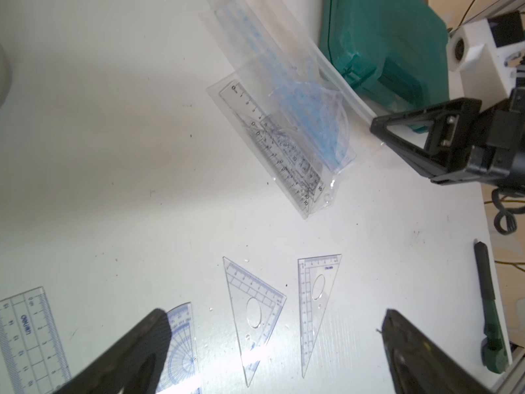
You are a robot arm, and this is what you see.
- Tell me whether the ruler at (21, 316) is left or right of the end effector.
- The ruler at (21, 316) lies to the gripper's left.
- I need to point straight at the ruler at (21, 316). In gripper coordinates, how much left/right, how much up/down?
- In the end effector's frame, pointing the fingers straight at the ruler at (21, 316) calls for a shift of 174 millimeters to the left and 48 millimeters down.
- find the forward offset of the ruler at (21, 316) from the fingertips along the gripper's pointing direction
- The along-axis distance from the fingertips to the ruler at (21, 316) works out to 37 millimeters.
